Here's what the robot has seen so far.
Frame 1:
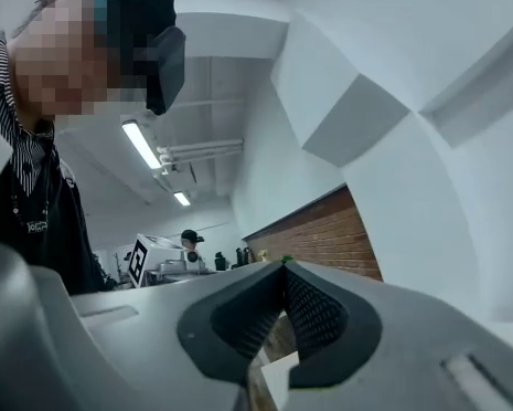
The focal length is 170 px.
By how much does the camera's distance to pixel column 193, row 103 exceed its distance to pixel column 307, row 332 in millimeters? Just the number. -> 2311
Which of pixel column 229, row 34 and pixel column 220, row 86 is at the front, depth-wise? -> pixel column 229, row 34
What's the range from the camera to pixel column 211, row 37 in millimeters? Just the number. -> 597
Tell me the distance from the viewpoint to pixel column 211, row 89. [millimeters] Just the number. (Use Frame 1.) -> 2239
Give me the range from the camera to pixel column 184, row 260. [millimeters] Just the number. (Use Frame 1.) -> 253
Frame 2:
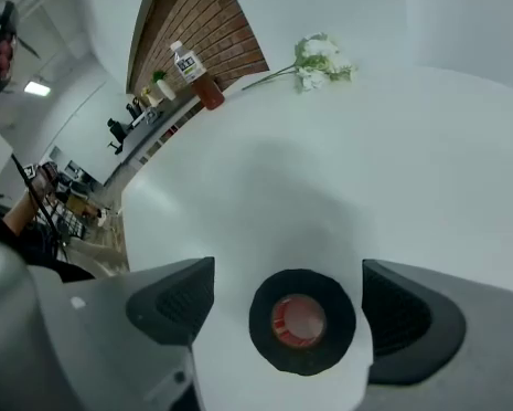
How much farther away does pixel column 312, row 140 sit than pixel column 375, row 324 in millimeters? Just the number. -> 154
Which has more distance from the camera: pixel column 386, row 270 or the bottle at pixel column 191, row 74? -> bottle at pixel column 191, row 74
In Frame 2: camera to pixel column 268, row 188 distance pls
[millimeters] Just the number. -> 212
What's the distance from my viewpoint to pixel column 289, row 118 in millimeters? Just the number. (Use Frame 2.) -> 263
